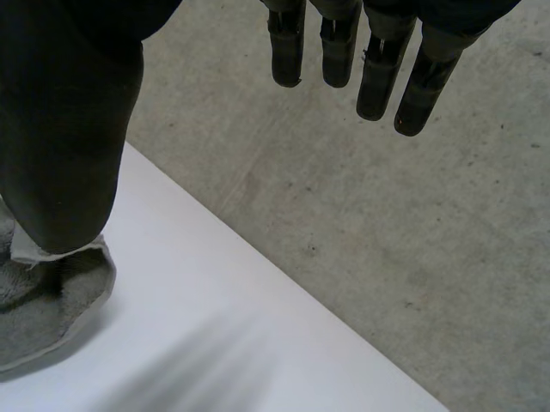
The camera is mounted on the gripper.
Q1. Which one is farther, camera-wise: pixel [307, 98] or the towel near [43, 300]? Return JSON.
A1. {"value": "pixel [307, 98]"}

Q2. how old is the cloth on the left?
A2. can't tell from a photo

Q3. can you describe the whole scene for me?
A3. four dark robot fingers hang down from the top of the view, and a bigger dark rounded part, maybe a thumb, comes down on the left. under that part is a grey cloth sitting on a smooth white surface with a soft shadow on it. the rest of the view is a plain, slightly stained grey floor.

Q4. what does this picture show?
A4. a dark robot hand over a white surface with a grey cloth on it, with a grey floor beyond the edge.

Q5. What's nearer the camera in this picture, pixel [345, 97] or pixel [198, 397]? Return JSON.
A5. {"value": "pixel [198, 397]"}

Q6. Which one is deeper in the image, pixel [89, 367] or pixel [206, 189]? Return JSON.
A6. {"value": "pixel [206, 189]"}

